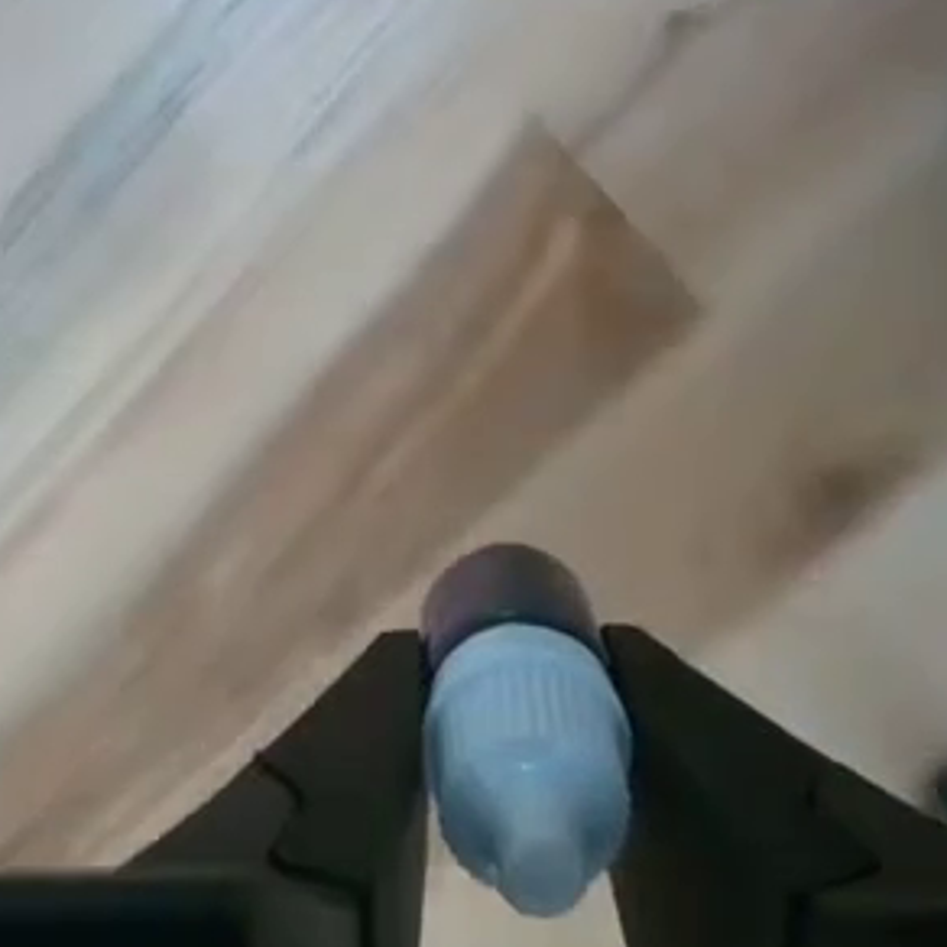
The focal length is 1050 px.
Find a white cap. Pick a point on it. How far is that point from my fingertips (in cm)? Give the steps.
Where the fingertips would meet: at (524, 683), depth ≈ 11.0 cm
White cap: at (530, 744), depth ≈ 8.7 cm
Ahead = object depth - fingertip depth = 8.7 - 11.0 = -2.3 cm
Right of the fingertips ≈ -0.2 cm
Down from the fingertips ≈ 0.1 cm
Total distance = √(ahead² + right² + down²) = √((-2.3)² + (-0.2)² + 0.1²) = 2.3 cm
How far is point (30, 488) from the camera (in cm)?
17.8
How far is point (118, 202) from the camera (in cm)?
16.4
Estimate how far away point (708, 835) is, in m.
0.073
